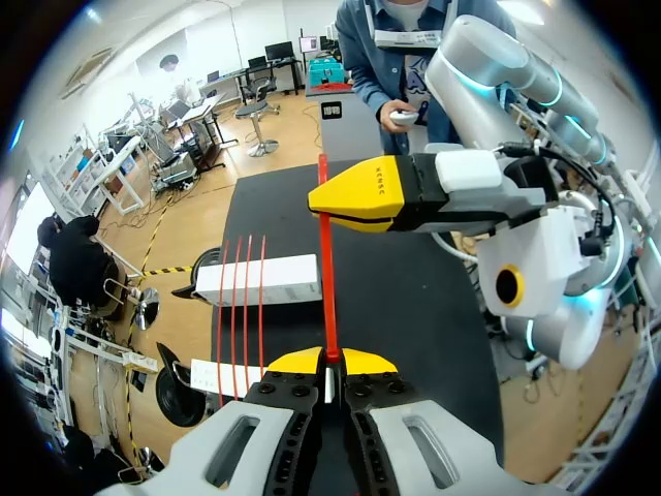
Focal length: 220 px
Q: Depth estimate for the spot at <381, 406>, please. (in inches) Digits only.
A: 2.2
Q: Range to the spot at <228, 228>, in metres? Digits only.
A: 0.636
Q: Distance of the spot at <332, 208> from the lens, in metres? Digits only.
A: 0.106
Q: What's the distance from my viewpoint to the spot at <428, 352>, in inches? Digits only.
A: 16.8
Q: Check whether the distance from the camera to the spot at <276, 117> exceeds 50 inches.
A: yes
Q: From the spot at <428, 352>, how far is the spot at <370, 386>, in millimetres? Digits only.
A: 445
